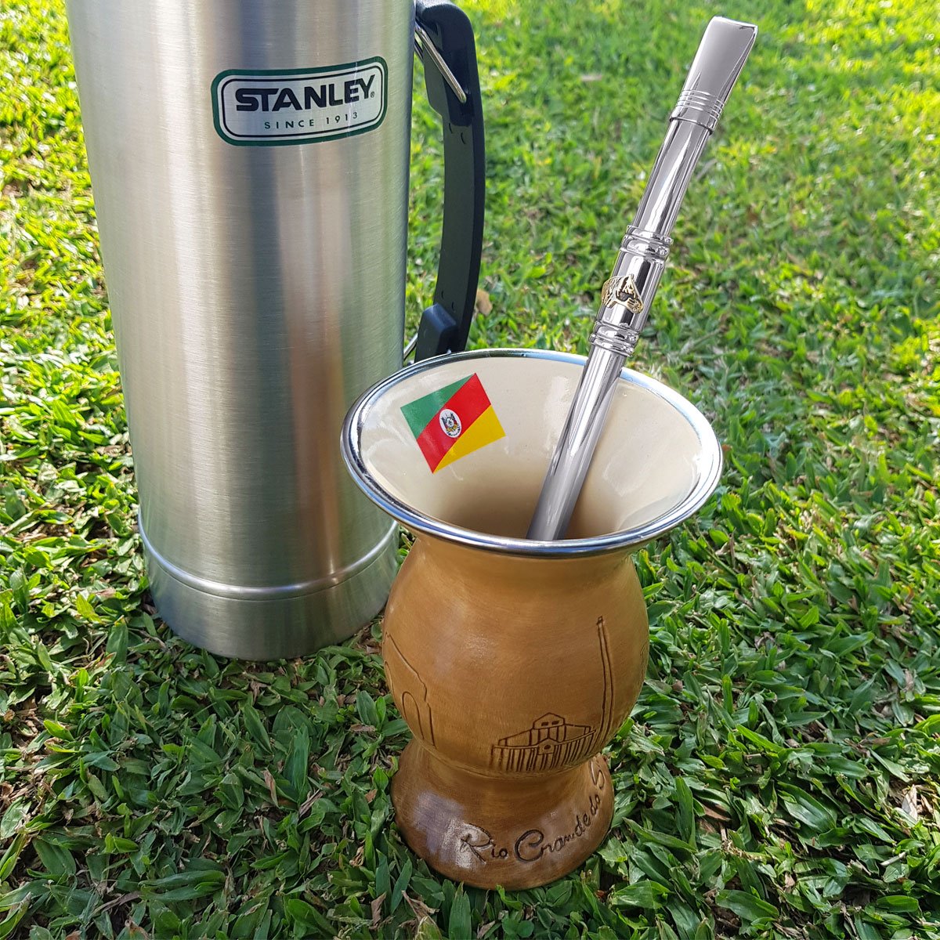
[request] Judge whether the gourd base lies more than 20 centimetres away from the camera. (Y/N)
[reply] Y.
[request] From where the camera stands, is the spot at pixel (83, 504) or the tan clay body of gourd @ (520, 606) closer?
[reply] The tan clay body of gourd @ (520, 606).
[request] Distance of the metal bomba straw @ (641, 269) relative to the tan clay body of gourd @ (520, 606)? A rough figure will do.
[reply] Approx. 9 centimetres.
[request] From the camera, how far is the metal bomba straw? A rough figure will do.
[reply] Approx. 39 centimetres.
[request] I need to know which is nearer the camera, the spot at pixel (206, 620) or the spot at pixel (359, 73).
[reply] The spot at pixel (359, 73).
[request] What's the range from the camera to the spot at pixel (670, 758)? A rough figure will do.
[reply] Approx. 47 centimetres.
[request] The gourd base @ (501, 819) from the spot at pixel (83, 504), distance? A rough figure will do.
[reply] Approx. 22 centimetres.
